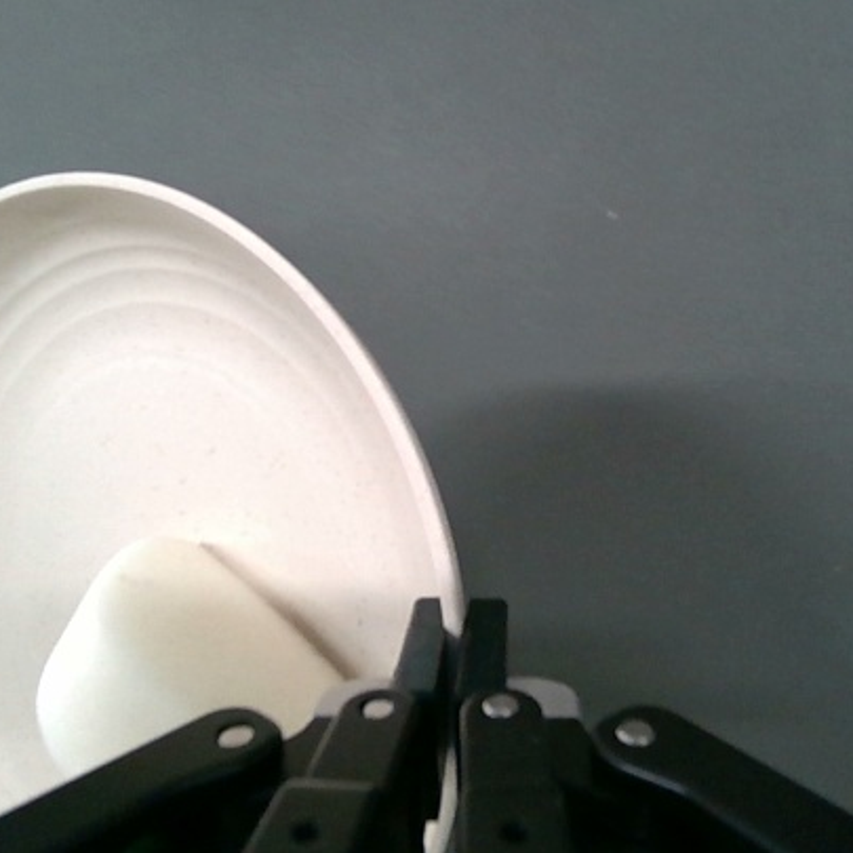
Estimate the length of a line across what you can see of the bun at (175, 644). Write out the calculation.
Real size ≈ 6.2 cm
Endpoints: (42, 672), (289, 621)
Size in the image = √((289 − 42)² + (672 − 621)²) = 252 px
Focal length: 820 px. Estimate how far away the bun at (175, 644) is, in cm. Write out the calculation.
Distance = focal length × real size / size in the image = 820 × 6.2 / 252 = 20.2 cm
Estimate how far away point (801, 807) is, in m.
0.10
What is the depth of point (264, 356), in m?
0.20
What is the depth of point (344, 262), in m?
0.34
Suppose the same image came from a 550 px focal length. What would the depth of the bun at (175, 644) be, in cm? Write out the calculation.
Distance = focal length × real size / size in the image = 550 × 6.2 / 252 = 13.5 cm
